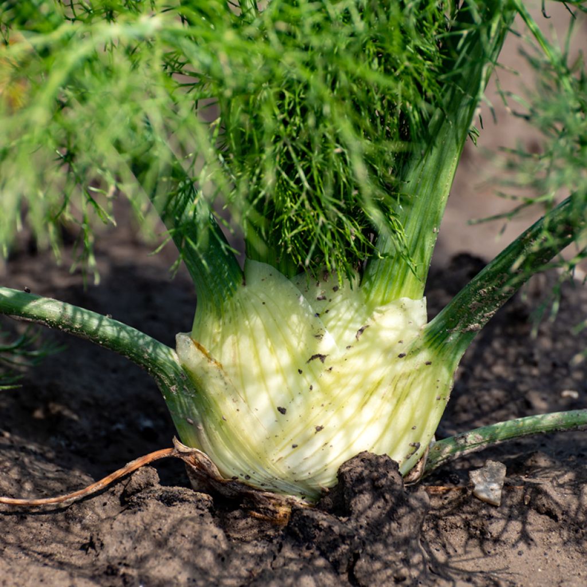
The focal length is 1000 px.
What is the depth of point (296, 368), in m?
0.35
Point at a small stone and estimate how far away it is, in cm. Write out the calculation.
Position in the image: (489, 482)
Opposite edges: (486, 503), (491, 461)
Span in the image = √((491 - 486)² + (503 - 461)²) = 42 px
Real span ≈ 1.5 cm
Depth = focal length × real span / span in the image = 1000 × 1.5 / 42 = 35.7 cm
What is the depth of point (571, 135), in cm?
29.4
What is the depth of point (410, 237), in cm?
34.5
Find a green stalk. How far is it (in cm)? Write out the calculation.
Position in the image: (437, 161)
Opposite edges: (386, 302), (496, 2)
Span in the image = √((496 - 386)² + (302 - 2)²) = 320 px
Real span ≈ 10.9 cm
Depth = focal length × real span / span in the image = 1000 × 10.9 / 320 = 34.1 cm
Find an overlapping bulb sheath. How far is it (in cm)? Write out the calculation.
Position in the image: (310, 383)
Opposite edges: (193, 387), (451, 375)
Span in the image = √((451 - 193)² + (387 - 375)²) = 258 px
Real span ≈ 9.0 cm
Depth = focal length × real span / span in the image = 1000 × 9.0 / 258 = 34.9 cm
